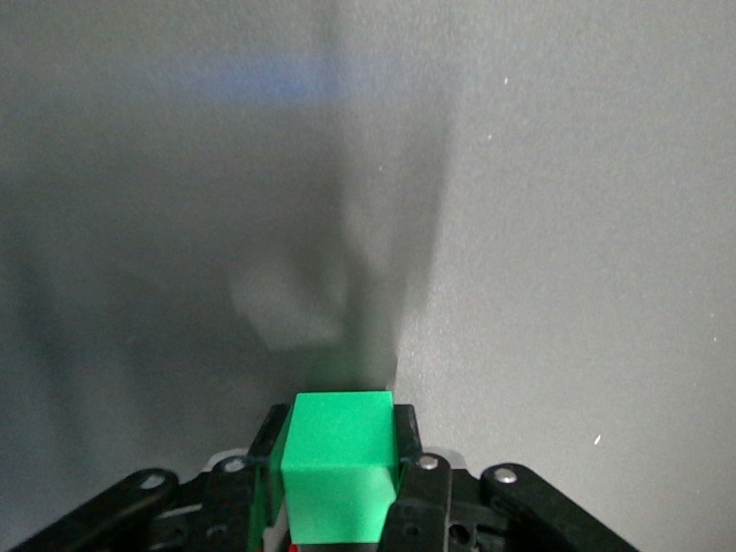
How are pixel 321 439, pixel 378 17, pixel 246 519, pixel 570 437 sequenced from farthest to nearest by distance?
pixel 570 437 → pixel 321 439 → pixel 378 17 → pixel 246 519

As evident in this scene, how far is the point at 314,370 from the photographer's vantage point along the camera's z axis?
16.1 cm

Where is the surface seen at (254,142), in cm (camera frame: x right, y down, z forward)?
(-3.3, -3.9, 12.4)

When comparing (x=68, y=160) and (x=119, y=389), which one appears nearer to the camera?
(x=68, y=160)

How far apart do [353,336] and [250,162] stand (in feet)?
0.218

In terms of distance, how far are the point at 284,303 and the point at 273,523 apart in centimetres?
6.6

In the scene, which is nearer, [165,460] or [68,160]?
[68,160]

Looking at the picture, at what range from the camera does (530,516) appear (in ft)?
0.310

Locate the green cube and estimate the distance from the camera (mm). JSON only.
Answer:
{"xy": [339, 476], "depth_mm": 128}

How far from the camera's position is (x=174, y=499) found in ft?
0.361

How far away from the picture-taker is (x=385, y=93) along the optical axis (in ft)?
0.401

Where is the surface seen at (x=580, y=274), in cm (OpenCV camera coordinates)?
(7.2, -0.2, 15.3)

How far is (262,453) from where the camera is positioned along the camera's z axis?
126mm

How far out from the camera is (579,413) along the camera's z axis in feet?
0.594

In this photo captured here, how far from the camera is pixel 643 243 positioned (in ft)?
0.491

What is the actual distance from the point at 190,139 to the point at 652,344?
17.6cm

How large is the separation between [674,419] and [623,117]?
133 mm

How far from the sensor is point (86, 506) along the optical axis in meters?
0.101
